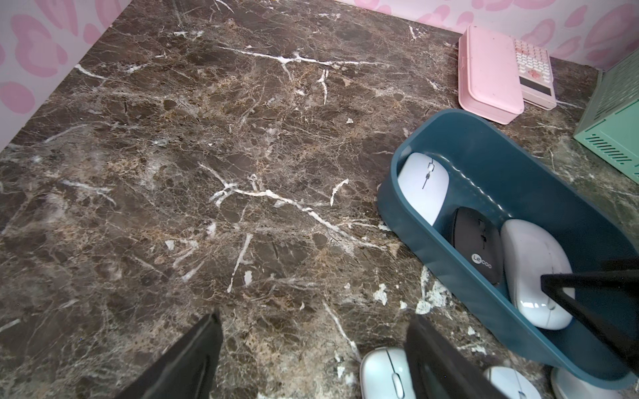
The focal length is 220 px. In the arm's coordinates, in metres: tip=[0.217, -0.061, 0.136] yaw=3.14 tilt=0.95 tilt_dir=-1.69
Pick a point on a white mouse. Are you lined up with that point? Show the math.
White mouse: pixel (422, 179)
Where the gripper would land if lowered straight down: (291, 323)
Offset right in the picture ≈ 0.146 m
Offset up in the picture ≈ 0.138 m
Picture right, in the arm's axes = (cos(yaw), sin(yaw)) = (cos(3.14), sin(3.14)) = (-1.000, 0.002)
Picture up, in the arm's axes = (-sin(yaw), cos(yaw)) = (-0.002, -1.000)
Move = offset right × picture right + offset up × picture up = 0.146 × (-1.000, 0.002) + 0.138 × (-0.002, -1.000) = (-0.146, -0.138) m
Goal = tip + move = (0.217, -0.061) + (-0.146, -0.138) = (0.071, -0.199) m
Length of the move = √((-0.146)² + (-0.138)²) = 0.201 m
Lined up (within 0.02 m)? 0.201 ≥ 0.02, so no
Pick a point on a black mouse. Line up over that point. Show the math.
Black mouse: pixel (476, 241)
Where the gripper would land if lowered straight down: (291, 323)
Offset right in the picture ≈ 0.191 m
Offset up in the picture ≈ 0.069 m
Picture right, in the arm's axes = (cos(yaw), sin(yaw)) = (cos(3.14), sin(3.14)) = (-1.000, 0.002)
Picture up, in the arm's axes = (-sin(yaw), cos(yaw)) = (-0.002, -1.000)
Move = offset right × picture right + offset up × picture up = 0.191 × (-1.000, 0.002) + 0.069 × (-0.002, -1.000) = (-0.191, -0.069) m
Goal = tip + move = (0.217, -0.061) + (-0.191, -0.069) = (0.026, -0.130) m
Length of the move = √((-0.191)² + (-0.069)²) = 0.203 m
Lined up to begin with (within 0.02 m)? 0.203 ≥ 0.02, so no
